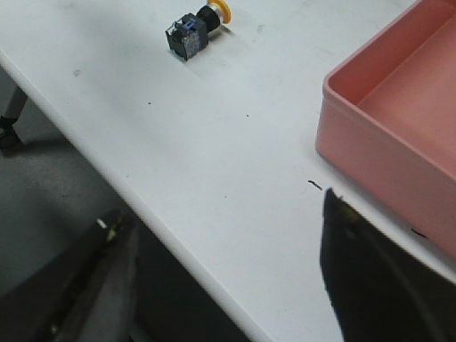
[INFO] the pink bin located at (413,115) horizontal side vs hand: right
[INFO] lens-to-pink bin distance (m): 0.460
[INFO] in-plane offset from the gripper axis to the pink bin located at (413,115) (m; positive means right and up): (0.198, -0.088)
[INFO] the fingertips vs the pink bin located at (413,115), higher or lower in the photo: lower
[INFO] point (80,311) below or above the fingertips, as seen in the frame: below
